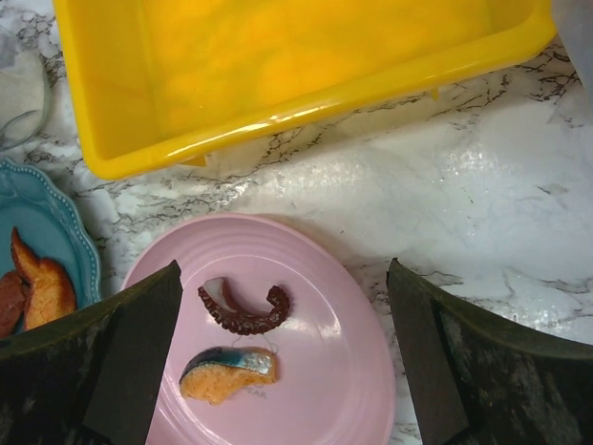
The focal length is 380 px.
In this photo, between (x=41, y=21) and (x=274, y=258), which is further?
(x=41, y=21)

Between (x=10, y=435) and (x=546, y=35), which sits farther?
(x=546, y=35)

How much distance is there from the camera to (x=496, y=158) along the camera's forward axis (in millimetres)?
203

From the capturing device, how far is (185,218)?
27.4cm

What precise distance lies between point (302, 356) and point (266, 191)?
0.111 meters

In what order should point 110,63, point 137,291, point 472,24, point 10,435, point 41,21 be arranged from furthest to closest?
point 41,21, point 110,63, point 472,24, point 137,291, point 10,435

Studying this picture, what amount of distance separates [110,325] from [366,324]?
16.8 cm

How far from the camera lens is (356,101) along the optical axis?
16.9 cm

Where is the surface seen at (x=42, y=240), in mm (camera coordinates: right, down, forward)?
(-212, 15, 311)

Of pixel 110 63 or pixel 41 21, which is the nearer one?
pixel 110 63

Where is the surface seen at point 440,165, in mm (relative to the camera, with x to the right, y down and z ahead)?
(82, -32, 213)

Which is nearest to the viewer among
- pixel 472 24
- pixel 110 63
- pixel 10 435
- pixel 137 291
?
pixel 10 435

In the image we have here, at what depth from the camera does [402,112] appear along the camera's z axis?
0.218m

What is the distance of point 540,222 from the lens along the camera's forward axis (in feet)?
0.648

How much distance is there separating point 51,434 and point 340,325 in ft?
0.595

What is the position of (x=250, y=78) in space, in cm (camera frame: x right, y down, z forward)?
(-3.0, -9.5, 24.7)

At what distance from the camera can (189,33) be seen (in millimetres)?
260

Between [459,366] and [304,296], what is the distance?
162 millimetres

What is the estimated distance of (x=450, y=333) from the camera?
0.289ft

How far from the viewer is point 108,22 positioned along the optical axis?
0.244 metres

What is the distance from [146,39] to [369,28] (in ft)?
0.529

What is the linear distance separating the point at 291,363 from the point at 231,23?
23.0 cm

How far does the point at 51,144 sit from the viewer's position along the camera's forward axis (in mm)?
314
